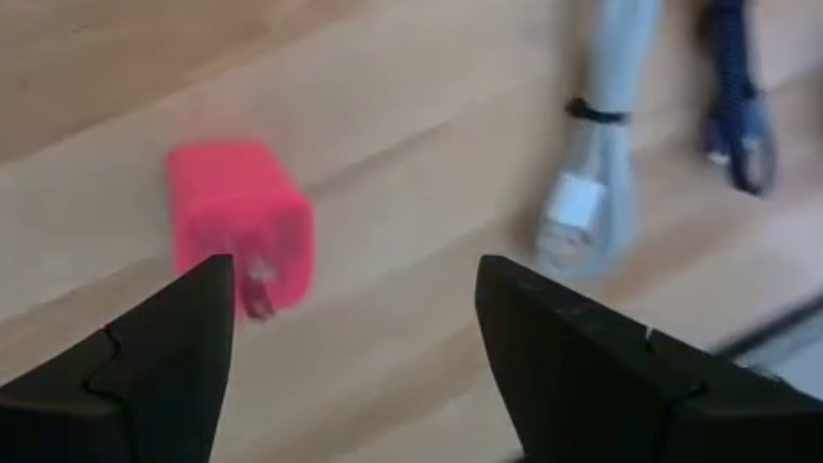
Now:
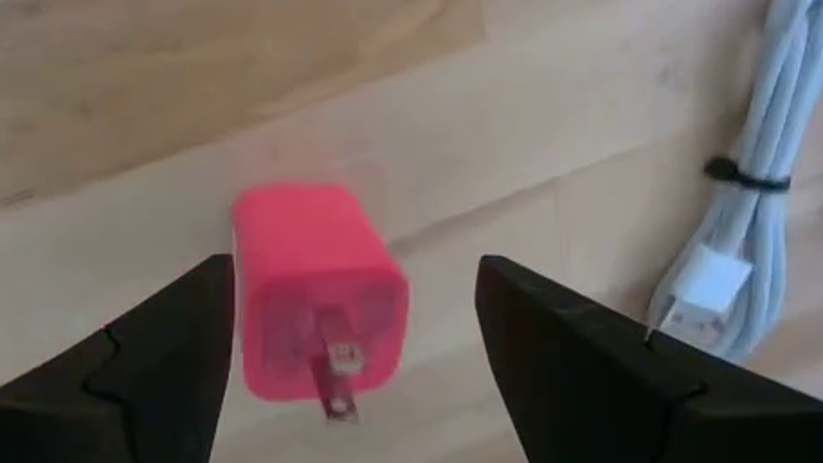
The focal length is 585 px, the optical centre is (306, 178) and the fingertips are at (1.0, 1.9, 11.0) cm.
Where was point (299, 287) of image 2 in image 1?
[220, 217]
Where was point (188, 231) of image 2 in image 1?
[128, 187]
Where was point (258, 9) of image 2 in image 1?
out of view
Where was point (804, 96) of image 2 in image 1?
[634, 43]
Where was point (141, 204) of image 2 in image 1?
[84, 165]
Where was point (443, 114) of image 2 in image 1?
[341, 73]
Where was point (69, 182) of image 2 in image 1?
[18, 149]
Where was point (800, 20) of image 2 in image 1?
out of view
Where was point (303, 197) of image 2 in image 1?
[224, 149]
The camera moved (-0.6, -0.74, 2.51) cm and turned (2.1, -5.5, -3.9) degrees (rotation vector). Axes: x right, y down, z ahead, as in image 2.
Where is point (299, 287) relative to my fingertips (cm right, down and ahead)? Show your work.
Same point in image 1: (220, 217)
Lens distortion: small
Without the rotation = (220, 217) rotated by (-2.1, 5.5, 3.9) degrees = (273, 234)
Shift in y = 234 − 287 = -53 px
Pixels from centre = 234 − 178 = 56 px
Depth = (focal length × move down − pixels from centre × move ahead) ÷ shift = (585 × (-0.74) − 56 × 2.51) ÷ (-53) = (-432.9 − 140.56) ÷ (-53) = -573.46 ÷ (-53) = 10.8 cm
Right of the camera = (x − centre x) × depth ÷ focal length = (299 − 306) × 10.8 ÷ 585 = -0.1 cm
Down from the camera = (y − centre y) × depth ÷ focal length = (287 − 178) × 10.8 ÷ 585 = 2.0 cm
Offset = (right, down, depth) − fingertips = (-0.1, 2.0, 10.8) − (1.0, 1.9, 11.0) = (-1.1, 0.1, -0.2) cm
Between the fingers? yes
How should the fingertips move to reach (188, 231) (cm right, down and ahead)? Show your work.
Same point in image 1: (128, 187)
Lens distortion: small
Without the rotation = (128, 187) rotated by (-2.1, 5.5, 3.9) degrees = (187, 198)
Shift in y = 198 − 231 = -33 px
Pixels from centre = 198 − 178 = 20 px
Depth = (focal length × move down − pixels from centre × move ahead) ÷ shift = (585 × (-0.74) − 20 × 2.51) ÷ (-33) = (-432.9 − 50.2) ÷ (-33) = -483.1 ÷ (-33) = 14.6 cm
Right of the camera = (x − centre x) × depth ÷ focal length = (188 − 306) × 14.6 ÷ 585 = -2.9 cm
Down from the camera = (y − centre y) × depth ÷ focal length = (231 − 178) × 14.6 ÷ 585 = 1.3 cm
Offset = (right, down, depth) − fingertips = (-2.9, 1.3, 14.6) − (1.0, 1.9, 11.0) = (-3.9, -0.6, 3.6) cm
Between the fingers? no
